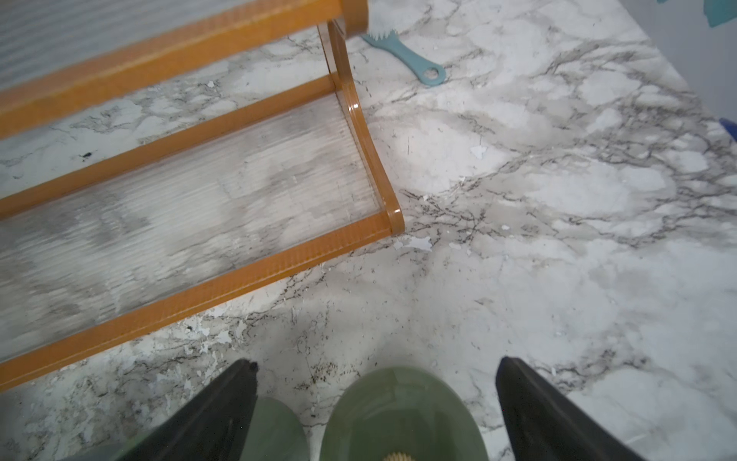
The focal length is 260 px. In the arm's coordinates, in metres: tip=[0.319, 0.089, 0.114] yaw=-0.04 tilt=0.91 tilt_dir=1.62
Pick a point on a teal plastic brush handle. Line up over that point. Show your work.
Teal plastic brush handle: at (414, 60)
Spot straight below the gripper: (386, 367)
Offset right in the image ≈ 0.038 m
Offset up in the image ≈ 0.301 m
Image right, in the arm's axes = (cos(yaw), sin(yaw)) = (cos(-0.04), sin(-0.04)) = (0.999, -0.040)
Image up, in the arm's axes = (-sin(yaw), cos(yaw)) = (0.040, 0.999)
Move = offset right × image right + offset up × image up = 0.038 × (0.999, -0.040) + 0.301 × (0.040, 0.999) = (0.050, 0.299) m
Goal = tip + move = (0.319, 0.089) + (0.050, 0.299) = (0.369, 0.388) m
Length of the move = √(0.050² + 0.299²) = 0.303 m
Lined up before moving (within 0.02 m)? 0.303 ≥ 0.02, so no
